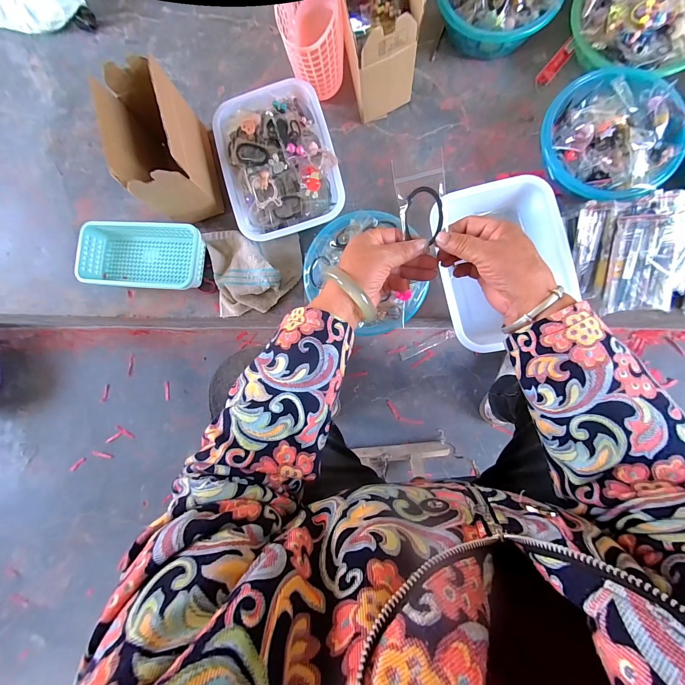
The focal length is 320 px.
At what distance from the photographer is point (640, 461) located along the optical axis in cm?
25.4

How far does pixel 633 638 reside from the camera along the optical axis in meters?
0.120

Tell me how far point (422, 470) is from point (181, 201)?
759 millimetres

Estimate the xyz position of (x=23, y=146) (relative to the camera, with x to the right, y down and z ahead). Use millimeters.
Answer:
(-747, -459, 739)

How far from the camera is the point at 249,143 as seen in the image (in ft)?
1.918

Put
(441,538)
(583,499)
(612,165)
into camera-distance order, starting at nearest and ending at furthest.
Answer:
(441,538) < (583,499) < (612,165)

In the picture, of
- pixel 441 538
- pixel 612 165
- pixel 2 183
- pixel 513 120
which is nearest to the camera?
pixel 441 538

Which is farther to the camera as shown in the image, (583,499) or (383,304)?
(383,304)

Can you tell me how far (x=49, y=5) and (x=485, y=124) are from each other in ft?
3.196

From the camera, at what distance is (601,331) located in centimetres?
27.2

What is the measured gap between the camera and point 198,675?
135mm

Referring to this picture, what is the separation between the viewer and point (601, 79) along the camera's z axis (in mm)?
540

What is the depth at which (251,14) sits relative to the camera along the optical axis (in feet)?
2.302

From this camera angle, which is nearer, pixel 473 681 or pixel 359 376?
pixel 473 681

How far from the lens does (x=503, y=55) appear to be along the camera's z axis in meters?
0.628

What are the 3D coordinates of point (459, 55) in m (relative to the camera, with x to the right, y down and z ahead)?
(0.242, -0.593, 0.652)

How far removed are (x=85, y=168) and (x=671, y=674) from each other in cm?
105.4

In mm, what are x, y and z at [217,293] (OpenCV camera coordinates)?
(-268, -104, 677)

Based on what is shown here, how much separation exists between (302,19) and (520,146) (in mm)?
527

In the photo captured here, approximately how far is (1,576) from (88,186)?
1107 millimetres

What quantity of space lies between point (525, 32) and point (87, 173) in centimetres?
95.2

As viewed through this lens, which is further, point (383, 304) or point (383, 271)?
point (383, 304)

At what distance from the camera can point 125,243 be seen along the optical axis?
69.8 centimetres
